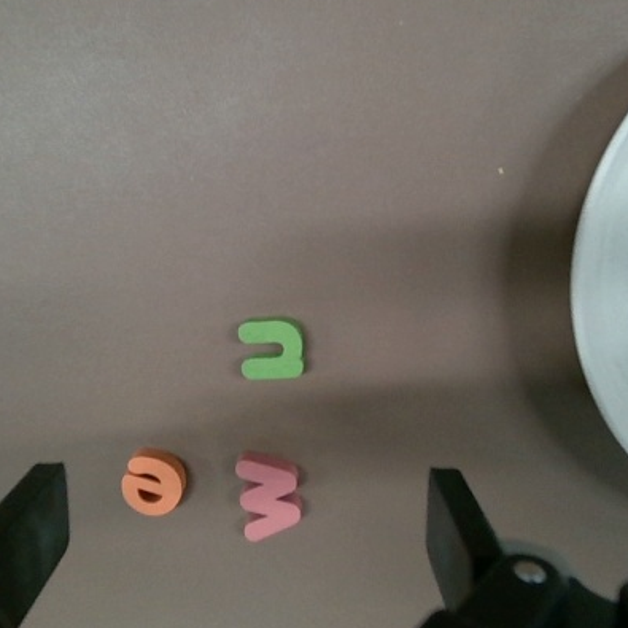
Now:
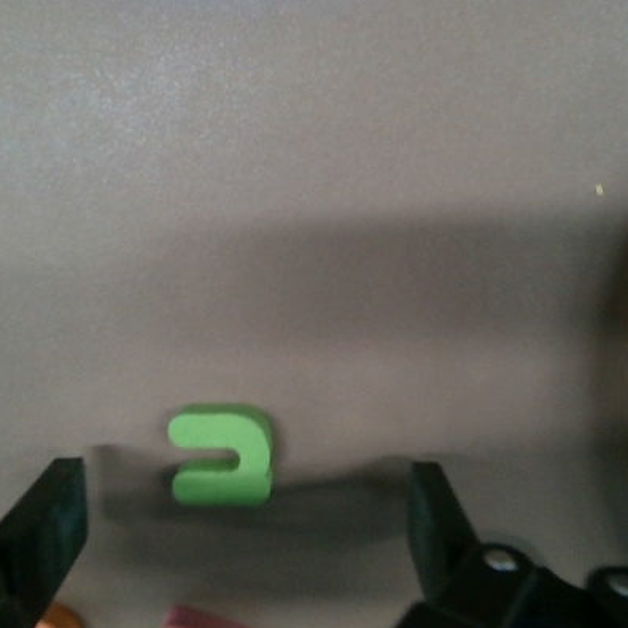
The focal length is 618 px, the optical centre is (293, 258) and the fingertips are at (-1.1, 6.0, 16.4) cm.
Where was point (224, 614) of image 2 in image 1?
[278, 454]
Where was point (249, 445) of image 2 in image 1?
[289, 341]
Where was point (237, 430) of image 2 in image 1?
[281, 331]
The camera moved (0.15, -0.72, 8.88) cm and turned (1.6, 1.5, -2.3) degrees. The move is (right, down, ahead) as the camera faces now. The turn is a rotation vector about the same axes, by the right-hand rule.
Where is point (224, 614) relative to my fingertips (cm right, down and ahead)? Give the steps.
In image 1: (278, 454)
Lens distortion: small
Without the rotation = (278, 454) rotated by (-1.6, -1.5, 2.3) degrees = (253, 472)
Parallax in y = 472 - 614 = -142 px
Pixels from centre = 472 - 258 = 214 px
Depth = (focal length × move down - pixels from centre × move ahead) / parallax = (618 × (-0.72) - 214 × 8.88) / (-142) = (-444.96 - 1900.32) / (-142) = -2345.28 / (-142) = 16.5 cm
Right of the camera = (x - centre x) × depth / focal length = (224 - 293) × 16.5 / 618 = -1.8 cm
Down from the camera = (y - centre y) × depth / focal length = (614 - 258) × 16.5 / 618 = 9.5 cm
Offset = (right, down, depth) - fingertips = (-1.8, 9.5, 16.5) - (-1.1, 6.0, 16.4) = (-0.7, 3.5, 0.1) cm
Between the fingers? no
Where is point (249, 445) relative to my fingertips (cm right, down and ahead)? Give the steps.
In image 1: (289, 341)
Lens distortion: small
Without the rotation = (289, 341) rotated by (-1.6, -1.5, 2.3) degrees = (269, 358)
Parallax in y = 358 - 445 = -87 px
Pixels from centre = 358 - 258 = 100 px
Depth = (focal length × move down - pixels from centre × move ahead) / parallax = (618 × (-0.72) - 100 × 8.88) / (-87) = (-444.96 - 888) / (-87) = -1332.96 / (-87) = 15.3 cm
Right of the camera = (x - centre x) × depth / focal length = (249 - 293) × 15.3 / 618 = -1.1 cm
Down from the camera = (y - centre y) × depth / focal length = (445 - 258) × 15.3 / 618 = 4.6 cm
Offset = (right, down, depth) - fingertips = (-1.1, 4.6, 15.3) - (-1.1, 6.0, 16.4) = (0.0, -1.4, -1.1) cm
Between the fingers? maybe
